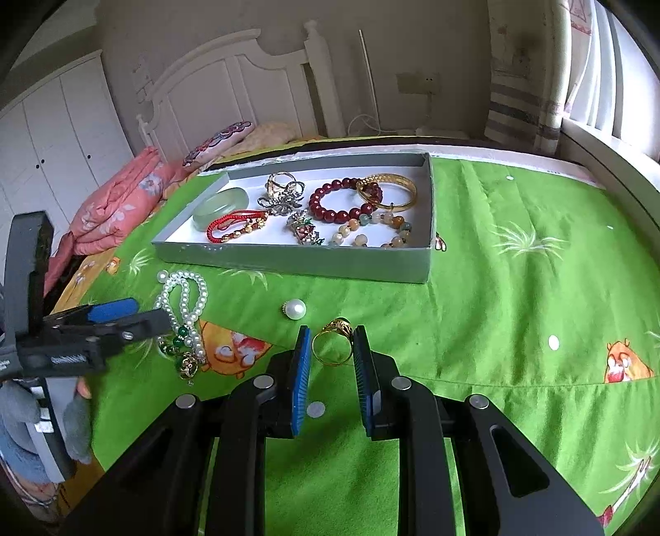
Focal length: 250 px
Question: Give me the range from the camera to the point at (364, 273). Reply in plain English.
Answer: 172mm.

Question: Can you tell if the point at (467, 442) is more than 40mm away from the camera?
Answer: yes

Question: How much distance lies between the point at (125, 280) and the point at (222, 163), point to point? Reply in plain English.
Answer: Around 380mm.

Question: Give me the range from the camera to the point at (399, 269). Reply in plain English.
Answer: 160mm from the camera.

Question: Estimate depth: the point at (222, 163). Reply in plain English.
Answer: The depth is 526mm.

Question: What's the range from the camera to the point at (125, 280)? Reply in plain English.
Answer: Roughly 259mm from the viewpoint.

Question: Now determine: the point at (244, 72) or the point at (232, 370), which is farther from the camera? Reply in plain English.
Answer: My answer is the point at (244, 72).

